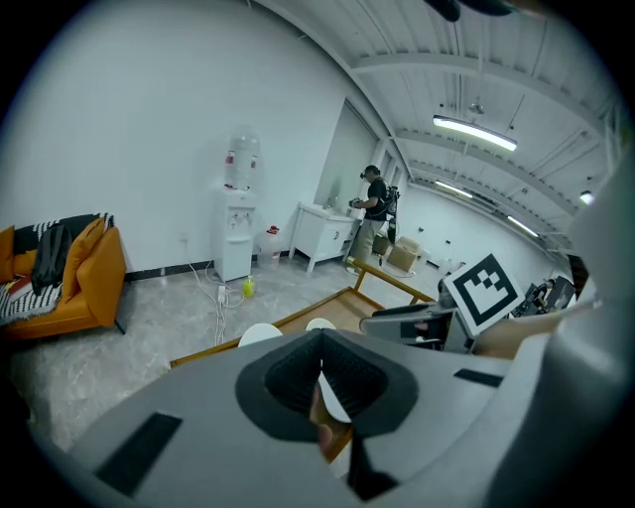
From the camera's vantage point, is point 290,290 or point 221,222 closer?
point 221,222

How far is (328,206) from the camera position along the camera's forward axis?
85.69 inches

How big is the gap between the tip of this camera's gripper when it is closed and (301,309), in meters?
1.31

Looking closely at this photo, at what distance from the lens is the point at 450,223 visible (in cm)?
404.0

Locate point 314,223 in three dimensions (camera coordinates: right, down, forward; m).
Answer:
(-0.031, -0.381, 1.811)

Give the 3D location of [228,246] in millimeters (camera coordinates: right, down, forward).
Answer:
(-762, -71, 1188)

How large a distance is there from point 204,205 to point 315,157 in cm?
139.6

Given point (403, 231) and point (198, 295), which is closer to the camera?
point (198, 295)

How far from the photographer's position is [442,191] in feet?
13.02

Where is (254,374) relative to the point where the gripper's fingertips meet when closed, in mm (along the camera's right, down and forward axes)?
(-35, -1, -57)

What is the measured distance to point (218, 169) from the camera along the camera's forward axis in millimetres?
1048

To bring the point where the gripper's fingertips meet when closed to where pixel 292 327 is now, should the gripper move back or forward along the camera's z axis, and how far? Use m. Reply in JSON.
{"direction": "forward", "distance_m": 0.270}

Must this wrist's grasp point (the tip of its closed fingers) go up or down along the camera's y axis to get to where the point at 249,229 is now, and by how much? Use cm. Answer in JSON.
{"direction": "up", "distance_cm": 28.2}

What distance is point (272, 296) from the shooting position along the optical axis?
1361 millimetres

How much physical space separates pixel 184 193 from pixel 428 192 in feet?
20.61

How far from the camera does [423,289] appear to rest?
2.58 m

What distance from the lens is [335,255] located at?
2.27 meters

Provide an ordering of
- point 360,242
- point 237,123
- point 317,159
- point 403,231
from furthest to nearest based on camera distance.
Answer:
point 403,231 → point 360,242 → point 317,159 → point 237,123

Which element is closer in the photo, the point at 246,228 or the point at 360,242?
the point at 246,228

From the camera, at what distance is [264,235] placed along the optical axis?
160.4cm

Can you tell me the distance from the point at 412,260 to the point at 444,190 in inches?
126.71

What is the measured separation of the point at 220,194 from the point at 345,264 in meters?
2.05

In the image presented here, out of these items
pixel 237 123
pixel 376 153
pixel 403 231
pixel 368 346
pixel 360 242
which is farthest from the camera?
pixel 403 231

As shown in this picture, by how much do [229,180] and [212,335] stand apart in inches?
46.55

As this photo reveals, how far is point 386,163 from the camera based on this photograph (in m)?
3.33

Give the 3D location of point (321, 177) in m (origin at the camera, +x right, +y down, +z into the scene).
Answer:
(0.079, -1.143, 2.050)

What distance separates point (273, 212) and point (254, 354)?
1.77 metres
